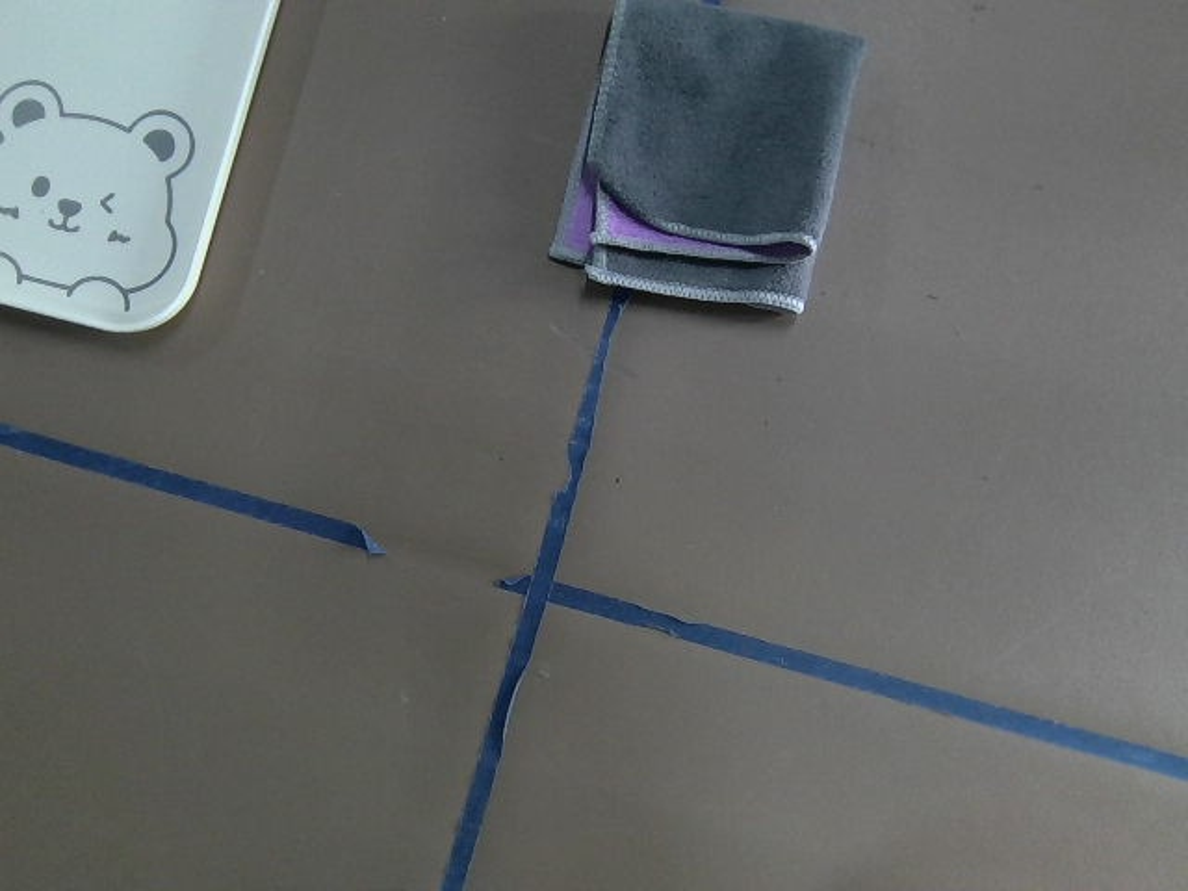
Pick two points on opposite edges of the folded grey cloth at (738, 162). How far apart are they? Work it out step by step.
True size ~ 11.8 cm
Edge pixels: (583, 125), (834, 186)
Size in the image = sqrt((834 - 583)**2 + (186 - 125)**2) = 258 px
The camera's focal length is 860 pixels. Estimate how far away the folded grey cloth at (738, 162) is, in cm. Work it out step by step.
Distance = focal length * true size / size in the image = 860 * 11.8 / 258 = 39.3 cm
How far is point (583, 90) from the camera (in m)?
0.412
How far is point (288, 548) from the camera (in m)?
0.398
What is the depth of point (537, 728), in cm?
38.9
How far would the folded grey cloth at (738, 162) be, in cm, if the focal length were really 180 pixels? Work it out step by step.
Distance = focal length * true size / size in the image = 180 * 11.8 / 258 = 8.2 cm
